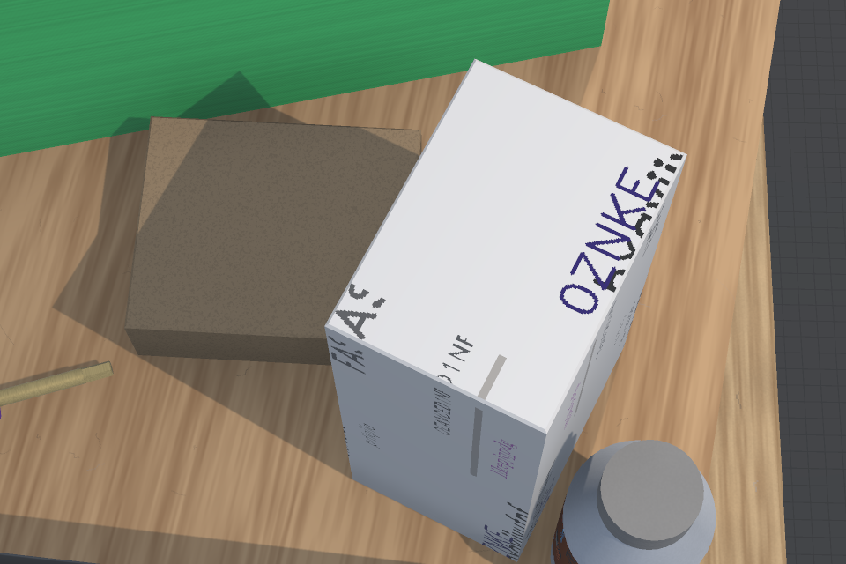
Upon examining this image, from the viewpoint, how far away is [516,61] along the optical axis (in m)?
0.660

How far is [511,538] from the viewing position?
56.3 cm

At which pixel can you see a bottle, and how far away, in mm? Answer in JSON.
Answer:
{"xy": [635, 508], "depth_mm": 497}

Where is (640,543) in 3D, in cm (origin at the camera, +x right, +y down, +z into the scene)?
(6.3, 7.6, 49.9)

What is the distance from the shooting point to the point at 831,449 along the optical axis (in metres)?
1.448

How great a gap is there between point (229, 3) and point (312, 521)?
7.10 inches

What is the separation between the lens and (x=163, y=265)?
23.52 inches

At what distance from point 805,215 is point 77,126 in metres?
1.001

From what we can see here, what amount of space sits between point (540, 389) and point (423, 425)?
5.8cm

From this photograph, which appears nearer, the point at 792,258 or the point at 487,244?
the point at 487,244

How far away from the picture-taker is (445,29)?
625 millimetres

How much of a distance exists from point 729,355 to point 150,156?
0.220 metres

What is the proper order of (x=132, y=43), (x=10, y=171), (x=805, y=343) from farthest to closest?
(x=805, y=343)
(x=10, y=171)
(x=132, y=43)

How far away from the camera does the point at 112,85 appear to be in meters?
0.614

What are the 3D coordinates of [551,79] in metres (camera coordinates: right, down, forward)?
(0.049, -0.077, 0.657)

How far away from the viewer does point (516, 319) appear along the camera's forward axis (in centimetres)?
44.6

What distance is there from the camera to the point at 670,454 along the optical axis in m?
0.502
